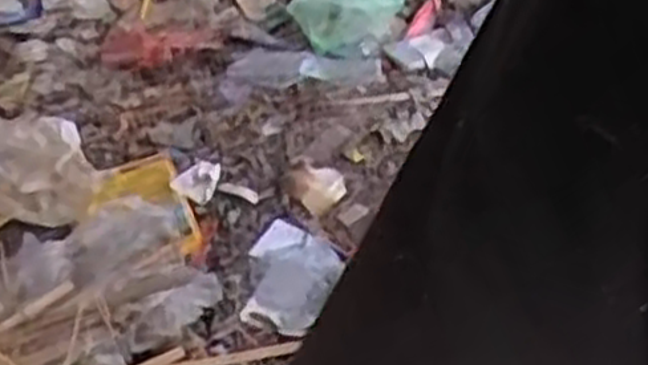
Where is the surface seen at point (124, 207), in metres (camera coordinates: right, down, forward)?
(-0.219, 0.028, 1.148)

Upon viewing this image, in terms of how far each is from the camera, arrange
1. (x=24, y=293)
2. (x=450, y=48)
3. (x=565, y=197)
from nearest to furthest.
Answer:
(x=565, y=197) → (x=24, y=293) → (x=450, y=48)

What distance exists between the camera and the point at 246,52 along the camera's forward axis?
1.36 meters

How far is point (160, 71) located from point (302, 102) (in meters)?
0.20

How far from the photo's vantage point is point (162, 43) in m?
1.38

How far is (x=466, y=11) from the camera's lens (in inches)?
54.49

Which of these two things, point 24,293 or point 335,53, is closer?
point 24,293

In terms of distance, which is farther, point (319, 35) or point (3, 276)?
point (319, 35)

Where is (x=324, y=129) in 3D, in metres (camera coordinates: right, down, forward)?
(0.001, -0.062, 1.219)

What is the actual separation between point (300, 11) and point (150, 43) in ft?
0.68

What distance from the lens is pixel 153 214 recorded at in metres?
1.14

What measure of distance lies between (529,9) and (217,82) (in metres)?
1.06

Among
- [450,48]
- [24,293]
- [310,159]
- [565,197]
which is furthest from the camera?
[450,48]

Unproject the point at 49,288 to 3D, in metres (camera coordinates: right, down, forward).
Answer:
(-0.280, 0.108, 1.071)

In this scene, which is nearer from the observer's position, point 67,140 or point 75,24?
point 67,140

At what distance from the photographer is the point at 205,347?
1.00 meters

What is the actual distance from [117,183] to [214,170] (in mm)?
109

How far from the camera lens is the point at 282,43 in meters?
1.37

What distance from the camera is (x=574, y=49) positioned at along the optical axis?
262mm

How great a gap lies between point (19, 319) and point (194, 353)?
0.620 ft

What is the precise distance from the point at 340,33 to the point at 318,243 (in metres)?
0.36

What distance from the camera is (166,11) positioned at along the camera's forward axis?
145.3 centimetres

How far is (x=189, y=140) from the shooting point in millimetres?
1241
